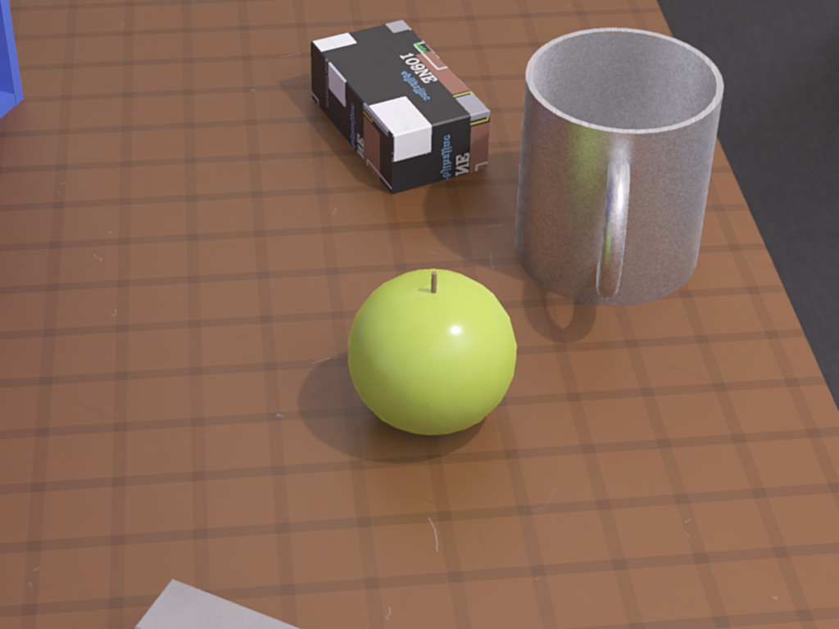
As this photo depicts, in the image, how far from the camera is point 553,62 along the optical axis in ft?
2.739

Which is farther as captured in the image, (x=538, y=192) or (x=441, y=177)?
(x=441, y=177)

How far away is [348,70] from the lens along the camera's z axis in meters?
0.923

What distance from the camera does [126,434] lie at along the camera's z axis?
760mm

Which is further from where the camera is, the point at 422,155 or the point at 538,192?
the point at 422,155

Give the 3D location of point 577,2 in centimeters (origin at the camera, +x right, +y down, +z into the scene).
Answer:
(9.6, -19.0, 105.8)

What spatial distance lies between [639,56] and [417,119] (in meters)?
0.119

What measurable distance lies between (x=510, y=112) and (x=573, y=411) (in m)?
0.244

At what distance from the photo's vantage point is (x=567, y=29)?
1.033m

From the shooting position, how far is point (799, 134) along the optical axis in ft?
7.992

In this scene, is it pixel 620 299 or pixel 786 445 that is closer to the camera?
pixel 786 445

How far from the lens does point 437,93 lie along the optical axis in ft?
2.978

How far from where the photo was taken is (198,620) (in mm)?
644

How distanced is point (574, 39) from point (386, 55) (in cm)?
13.7

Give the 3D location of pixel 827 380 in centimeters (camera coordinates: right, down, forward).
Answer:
(48.0, 7.8, 203.7)

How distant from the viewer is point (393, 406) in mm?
730

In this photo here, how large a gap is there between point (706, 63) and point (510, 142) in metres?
0.153
